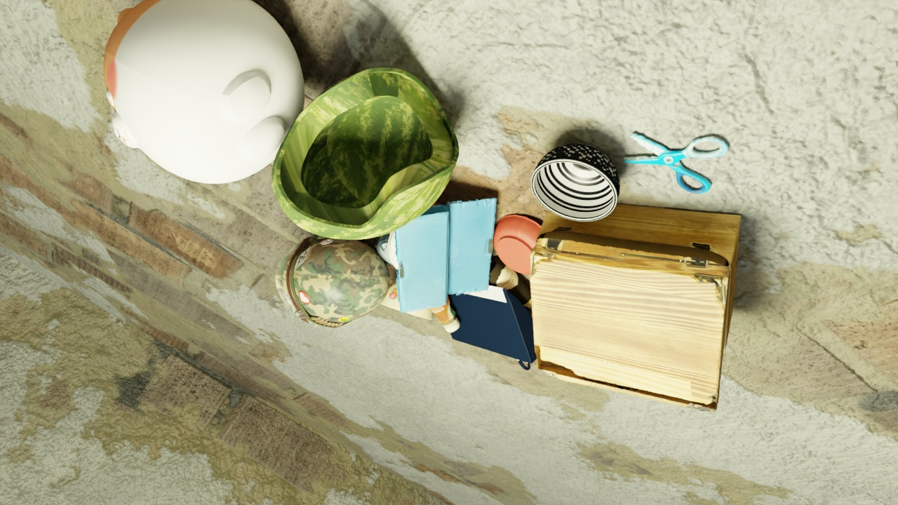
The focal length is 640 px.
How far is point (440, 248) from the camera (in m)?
1.08
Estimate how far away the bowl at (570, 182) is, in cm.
89.5
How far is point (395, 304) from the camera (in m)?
1.32
